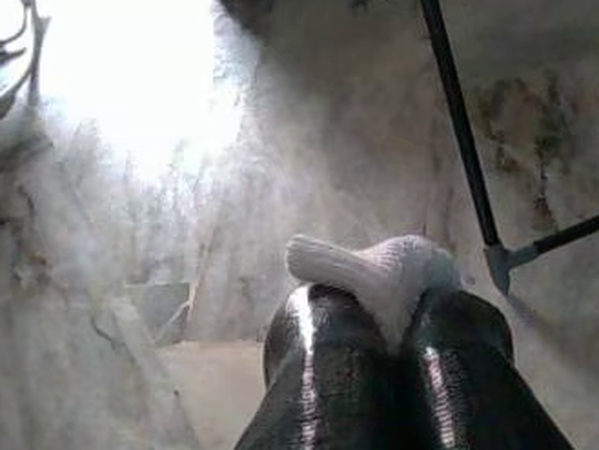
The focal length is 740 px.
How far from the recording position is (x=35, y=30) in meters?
1.348

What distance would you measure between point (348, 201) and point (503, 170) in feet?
0.621

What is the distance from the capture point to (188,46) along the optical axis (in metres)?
1.209

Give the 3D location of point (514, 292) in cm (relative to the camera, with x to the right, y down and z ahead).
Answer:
(22.8, 7.2, 77.0)

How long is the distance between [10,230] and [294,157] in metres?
0.408

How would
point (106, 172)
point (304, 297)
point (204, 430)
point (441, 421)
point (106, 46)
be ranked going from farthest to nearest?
point (106, 46) > point (106, 172) > point (204, 430) > point (304, 297) > point (441, 421)

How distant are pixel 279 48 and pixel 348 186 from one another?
0.323 metres

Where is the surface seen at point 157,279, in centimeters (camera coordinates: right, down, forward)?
(-17.3, 6.8, 91.1)

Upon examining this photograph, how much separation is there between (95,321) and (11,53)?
0.651m

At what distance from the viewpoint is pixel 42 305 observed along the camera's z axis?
0.933 m

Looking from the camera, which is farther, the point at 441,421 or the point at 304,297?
the point at 304,297

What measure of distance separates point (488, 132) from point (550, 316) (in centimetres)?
27.5

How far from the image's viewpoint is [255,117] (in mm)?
1054

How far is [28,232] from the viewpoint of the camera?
102.5cm

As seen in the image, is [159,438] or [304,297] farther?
[159,438]

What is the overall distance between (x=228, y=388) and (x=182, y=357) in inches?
2.87

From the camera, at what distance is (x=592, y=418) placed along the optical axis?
0.668m

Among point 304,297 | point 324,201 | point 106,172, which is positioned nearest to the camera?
point 304,297

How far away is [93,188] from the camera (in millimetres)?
1048

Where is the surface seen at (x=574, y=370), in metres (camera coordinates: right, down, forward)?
(0.269, 0.143, 0.701)

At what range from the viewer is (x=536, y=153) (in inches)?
34.59

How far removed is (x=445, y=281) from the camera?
0.090 m

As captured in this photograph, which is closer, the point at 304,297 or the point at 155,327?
the point at 304,297
